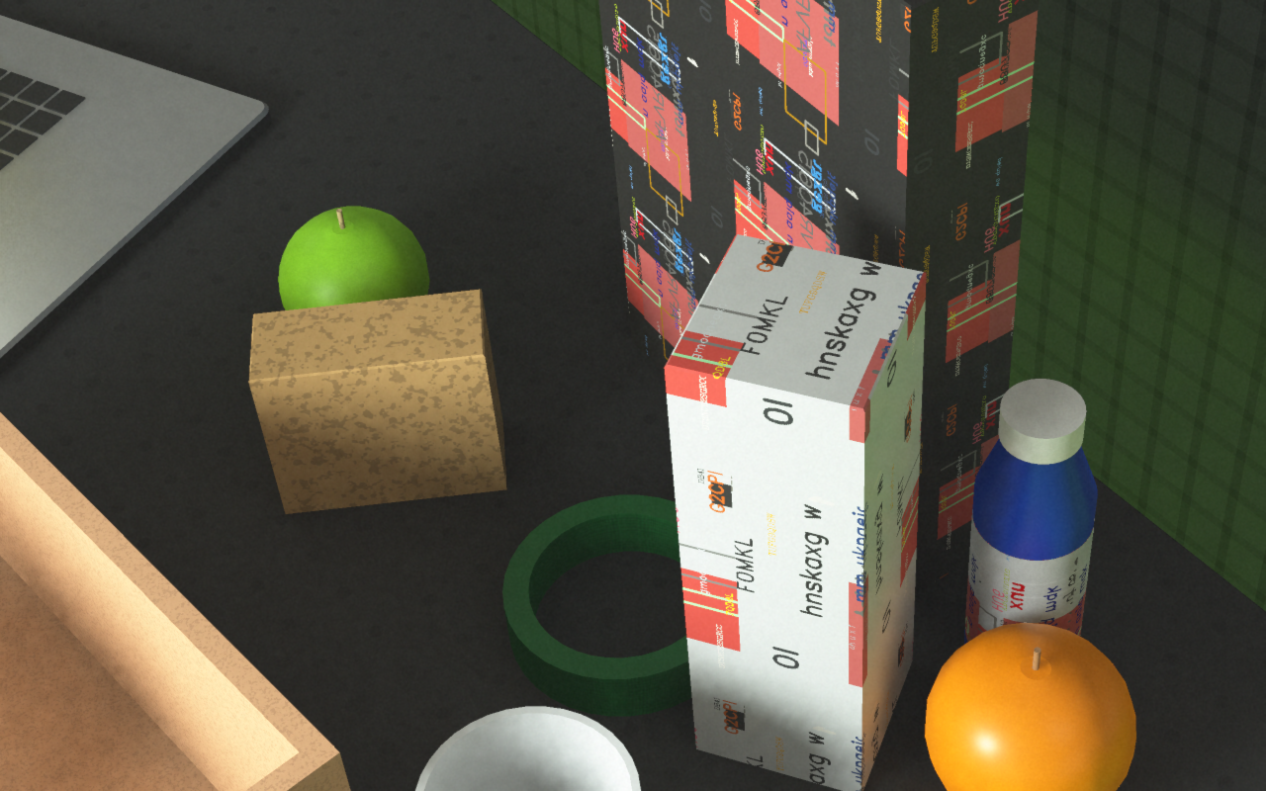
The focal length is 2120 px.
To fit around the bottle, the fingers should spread 4.4cm.
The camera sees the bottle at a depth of 76.3cm.
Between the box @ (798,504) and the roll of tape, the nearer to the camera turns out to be the box.
